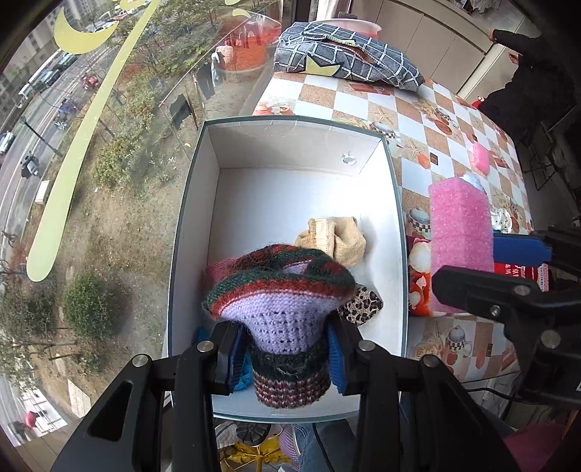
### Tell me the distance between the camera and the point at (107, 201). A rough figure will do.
111 cm

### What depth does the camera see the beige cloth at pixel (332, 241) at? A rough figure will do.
23 cm

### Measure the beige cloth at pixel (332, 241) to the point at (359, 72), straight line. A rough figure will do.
38 cm

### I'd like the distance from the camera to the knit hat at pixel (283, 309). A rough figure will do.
8 cm

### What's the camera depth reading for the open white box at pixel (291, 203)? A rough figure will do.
29 cm

